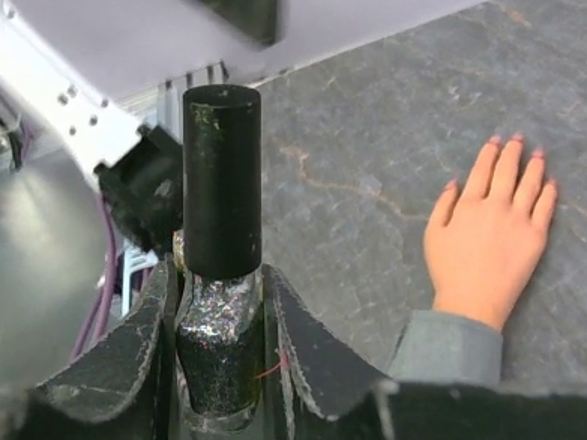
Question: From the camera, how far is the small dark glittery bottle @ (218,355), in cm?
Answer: 11.5 centimeters

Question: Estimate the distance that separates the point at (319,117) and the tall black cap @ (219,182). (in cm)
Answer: 54.5 centimeters

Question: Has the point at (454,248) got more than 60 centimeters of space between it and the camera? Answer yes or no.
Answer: no

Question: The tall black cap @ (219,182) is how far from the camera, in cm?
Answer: 10.7 centimeters

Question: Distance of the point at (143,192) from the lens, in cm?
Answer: 43.8 centimeters

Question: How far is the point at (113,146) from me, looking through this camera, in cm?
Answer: 44.3 centimeters

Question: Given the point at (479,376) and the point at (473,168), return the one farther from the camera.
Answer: the point at (473,168)

